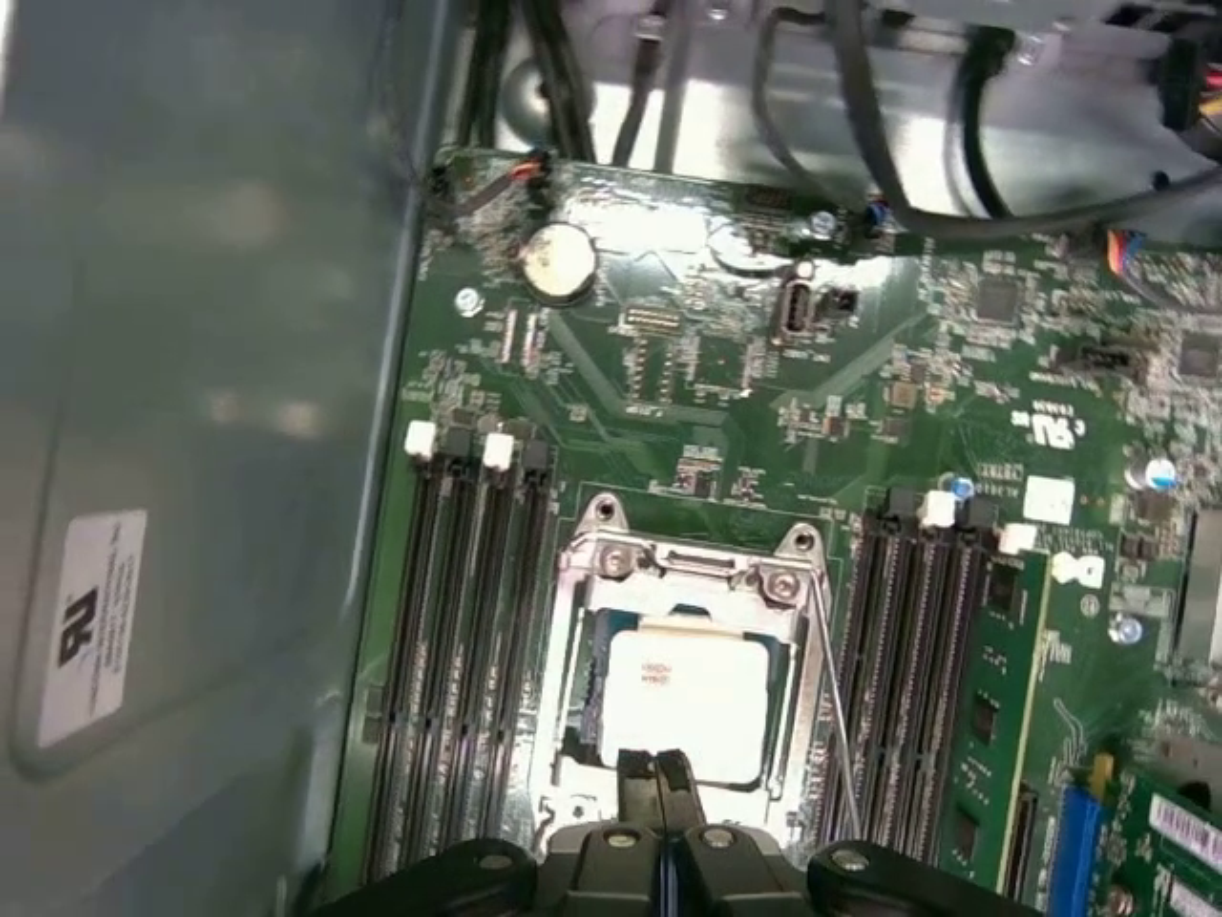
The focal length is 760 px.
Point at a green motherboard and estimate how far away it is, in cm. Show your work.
Position in the image: (948, 421)
Edge pixels: (378, 522), (1208, 544)
Size in pixels = sqrt((1208 - 378)^2 + (544 - 522)^2) = 830 px
True size: about 22.9 cm
Distance from the camera = focal length * true size / size in pixels = 760 * 22.9 / 830 = 21.0 cm
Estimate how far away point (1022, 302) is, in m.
0.21
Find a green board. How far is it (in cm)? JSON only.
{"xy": [732, 430], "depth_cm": 21.1}
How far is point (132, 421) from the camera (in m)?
0.10
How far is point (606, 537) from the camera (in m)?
0.21
